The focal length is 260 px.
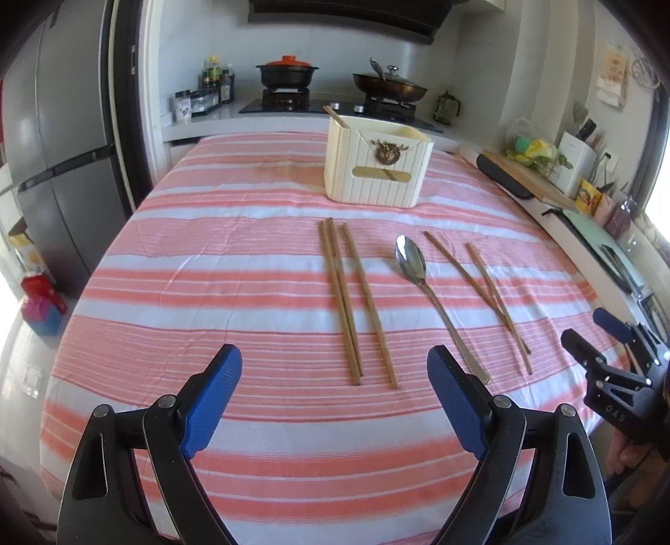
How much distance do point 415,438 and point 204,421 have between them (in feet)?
0.540

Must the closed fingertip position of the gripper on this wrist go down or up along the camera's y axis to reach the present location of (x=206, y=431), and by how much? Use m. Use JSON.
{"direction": "down", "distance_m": 0.019}

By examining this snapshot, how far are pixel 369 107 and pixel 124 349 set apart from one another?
1128 mm

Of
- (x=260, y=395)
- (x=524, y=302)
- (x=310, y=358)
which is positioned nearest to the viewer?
(x=260, y=395)

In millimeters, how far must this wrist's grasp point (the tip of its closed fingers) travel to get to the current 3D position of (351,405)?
87

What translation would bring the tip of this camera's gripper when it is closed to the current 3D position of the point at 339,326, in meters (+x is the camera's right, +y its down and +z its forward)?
(0.006, 0.011, 0.110)

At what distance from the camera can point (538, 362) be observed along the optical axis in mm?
222

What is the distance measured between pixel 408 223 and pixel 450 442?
1.033 feet

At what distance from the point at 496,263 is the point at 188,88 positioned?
1165 mm

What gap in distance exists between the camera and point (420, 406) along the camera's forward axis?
18.8 cm

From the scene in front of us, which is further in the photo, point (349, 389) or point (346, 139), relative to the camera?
point (346, 139)

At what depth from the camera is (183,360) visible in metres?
0.191

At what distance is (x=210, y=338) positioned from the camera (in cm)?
21.2

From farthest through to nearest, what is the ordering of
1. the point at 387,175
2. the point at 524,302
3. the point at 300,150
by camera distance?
the point at 300,150
the point at 387,175
the point at 524,302

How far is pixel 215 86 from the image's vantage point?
832 millimetres

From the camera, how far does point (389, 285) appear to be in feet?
0.941

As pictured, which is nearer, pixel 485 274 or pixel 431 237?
pixel 485 274

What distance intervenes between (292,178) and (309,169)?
5.9 centimetres

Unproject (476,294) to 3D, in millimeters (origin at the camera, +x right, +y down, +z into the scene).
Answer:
(183, 21, 293)

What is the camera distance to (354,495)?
0.132 m

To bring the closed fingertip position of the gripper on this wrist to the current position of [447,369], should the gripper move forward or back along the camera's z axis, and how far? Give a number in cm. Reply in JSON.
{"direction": "back", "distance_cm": 4.0}

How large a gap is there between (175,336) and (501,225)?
0.570 m

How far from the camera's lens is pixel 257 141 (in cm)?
60.9

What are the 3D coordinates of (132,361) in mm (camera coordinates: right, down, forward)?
(-185, 77, 177)

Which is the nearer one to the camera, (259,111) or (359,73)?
(259,111)

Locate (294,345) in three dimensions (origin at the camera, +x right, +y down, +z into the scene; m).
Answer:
(-0.034, 0.059, 0.220)

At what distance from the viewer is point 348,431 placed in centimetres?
17.0
